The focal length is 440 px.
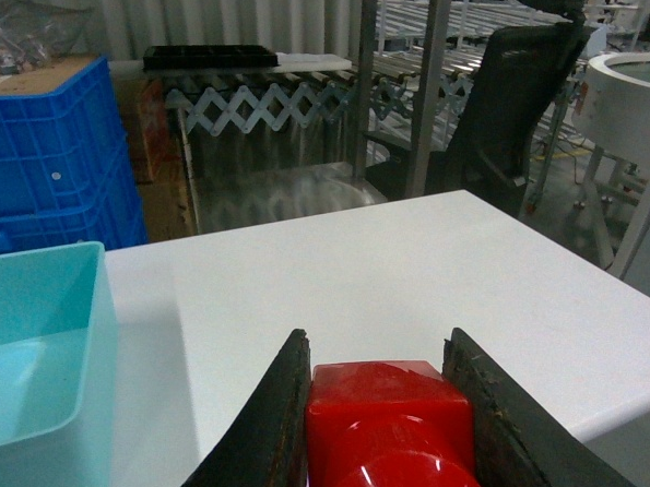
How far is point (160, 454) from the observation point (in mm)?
365

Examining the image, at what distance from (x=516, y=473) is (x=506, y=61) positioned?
4.133ft

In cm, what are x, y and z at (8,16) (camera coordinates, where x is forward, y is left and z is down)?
(79.0, 54.8, -39.3)

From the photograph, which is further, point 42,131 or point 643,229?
point 643,229

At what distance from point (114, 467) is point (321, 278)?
12.77 inches

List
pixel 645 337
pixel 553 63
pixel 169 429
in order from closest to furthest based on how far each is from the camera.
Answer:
pixel 169 429 → pixel 645 337 → pixel 553 63

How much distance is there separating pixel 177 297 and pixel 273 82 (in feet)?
4.090

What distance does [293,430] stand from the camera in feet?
0.259

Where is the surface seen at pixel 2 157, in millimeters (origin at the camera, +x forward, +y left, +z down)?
(592, 425, -113)

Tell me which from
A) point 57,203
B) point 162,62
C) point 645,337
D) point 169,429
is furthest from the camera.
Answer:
point 162,62

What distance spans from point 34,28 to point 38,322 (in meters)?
0.621

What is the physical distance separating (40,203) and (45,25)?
1.343 feet

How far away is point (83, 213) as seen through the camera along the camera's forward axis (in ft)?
2.129

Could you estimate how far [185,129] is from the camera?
1.500m

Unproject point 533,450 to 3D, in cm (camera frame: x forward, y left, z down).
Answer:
(6.4, -3.1, 3.1)

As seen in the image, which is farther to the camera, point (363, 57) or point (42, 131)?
point (363, 57)

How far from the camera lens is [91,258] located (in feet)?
1.498

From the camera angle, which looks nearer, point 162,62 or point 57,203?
point 57,203

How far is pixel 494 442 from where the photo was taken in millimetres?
75

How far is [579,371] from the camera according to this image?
0.462 m

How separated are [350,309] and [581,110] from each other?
1.637 meters

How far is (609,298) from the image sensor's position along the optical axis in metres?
0.578

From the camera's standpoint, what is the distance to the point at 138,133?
40.45 inches
